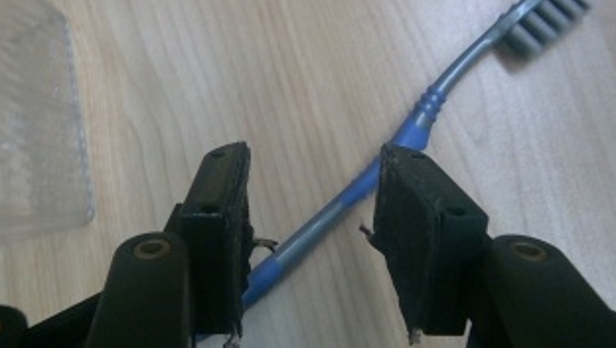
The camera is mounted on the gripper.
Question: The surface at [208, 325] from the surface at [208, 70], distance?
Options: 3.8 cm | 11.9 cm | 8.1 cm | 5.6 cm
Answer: 11.9 cm

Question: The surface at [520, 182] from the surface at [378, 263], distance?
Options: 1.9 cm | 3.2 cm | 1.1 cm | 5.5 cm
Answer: 5.5 cm

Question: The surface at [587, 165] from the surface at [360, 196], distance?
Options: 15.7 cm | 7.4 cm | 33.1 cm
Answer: 7.4 cm

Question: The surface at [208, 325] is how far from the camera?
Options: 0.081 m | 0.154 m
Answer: 0.081 m

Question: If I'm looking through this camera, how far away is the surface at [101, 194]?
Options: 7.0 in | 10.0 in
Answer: 7.0 in

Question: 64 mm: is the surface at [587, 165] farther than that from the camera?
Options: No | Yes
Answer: Yes

